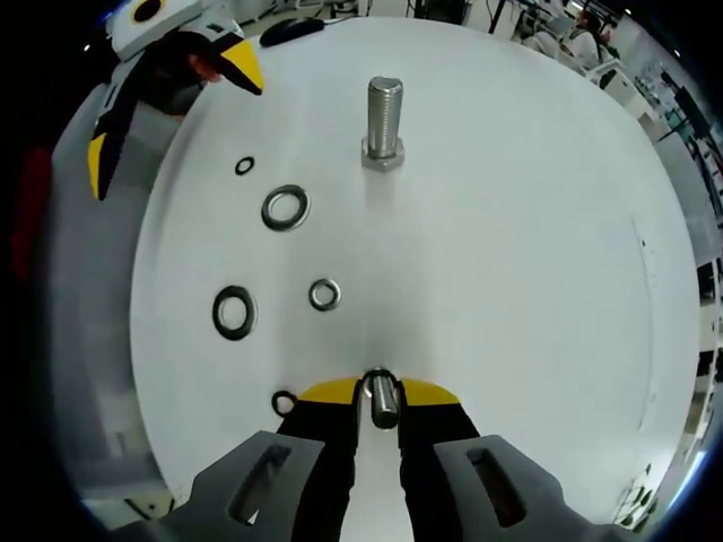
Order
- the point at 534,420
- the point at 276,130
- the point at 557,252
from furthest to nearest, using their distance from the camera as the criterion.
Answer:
1. the point at 276,130
2. the point at 557,252
3. the point at 534,420

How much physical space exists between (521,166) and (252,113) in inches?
10.18

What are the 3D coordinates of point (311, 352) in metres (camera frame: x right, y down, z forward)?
(-0.035, 0.045, 0.134)

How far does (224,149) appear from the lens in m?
0.167

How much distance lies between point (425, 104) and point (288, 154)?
5.20 inches

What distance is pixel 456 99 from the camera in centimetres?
18.0

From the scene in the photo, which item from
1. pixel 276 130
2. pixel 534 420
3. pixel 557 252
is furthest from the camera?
pixel 276 130

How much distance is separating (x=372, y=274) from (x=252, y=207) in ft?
0.328

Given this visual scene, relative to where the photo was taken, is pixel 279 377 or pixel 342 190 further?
pixel 342 190

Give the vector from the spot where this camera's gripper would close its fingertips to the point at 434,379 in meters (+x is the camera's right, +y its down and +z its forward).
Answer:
(0.034, 0.000, 0.005)

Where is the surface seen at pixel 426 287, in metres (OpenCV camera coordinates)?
(0.033, 0.007, 0.142)

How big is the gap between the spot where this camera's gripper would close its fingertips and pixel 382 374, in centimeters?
0.7

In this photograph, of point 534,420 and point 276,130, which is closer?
point 534,420

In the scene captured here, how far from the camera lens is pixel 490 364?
132 mm

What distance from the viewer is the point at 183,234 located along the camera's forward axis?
0.493ft

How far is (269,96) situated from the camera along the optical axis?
0.183 metres

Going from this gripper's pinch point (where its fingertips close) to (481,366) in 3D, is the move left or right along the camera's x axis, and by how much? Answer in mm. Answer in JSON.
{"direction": "right", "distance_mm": 65}

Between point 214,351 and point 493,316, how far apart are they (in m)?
0.187

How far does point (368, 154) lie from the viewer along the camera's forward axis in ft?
0.490

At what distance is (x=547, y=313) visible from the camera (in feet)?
0.452

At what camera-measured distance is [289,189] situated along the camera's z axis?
0.508 ft

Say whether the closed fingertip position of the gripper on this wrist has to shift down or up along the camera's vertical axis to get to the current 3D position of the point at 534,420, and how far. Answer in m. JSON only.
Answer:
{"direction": "down", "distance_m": 0.044}

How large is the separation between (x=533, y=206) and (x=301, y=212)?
0.178 m

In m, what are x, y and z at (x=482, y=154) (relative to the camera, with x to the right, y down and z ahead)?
(0.093, -0.101, 0.165)

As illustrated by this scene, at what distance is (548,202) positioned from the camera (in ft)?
0.514

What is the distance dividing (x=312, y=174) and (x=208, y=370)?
15.9 centimetres
